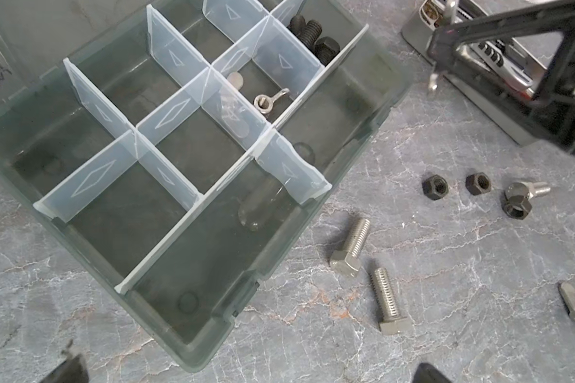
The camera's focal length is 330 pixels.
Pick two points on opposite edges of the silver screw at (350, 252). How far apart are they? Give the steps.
Real size ≈ 5.3 cm
Opposite edges: (340, 273), (367, 219)
Size in pixels = √((367 - 340)² + (273 - 219)²) = 60 px
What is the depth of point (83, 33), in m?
0.282
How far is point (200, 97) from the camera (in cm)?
27.3
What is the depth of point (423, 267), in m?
0.308
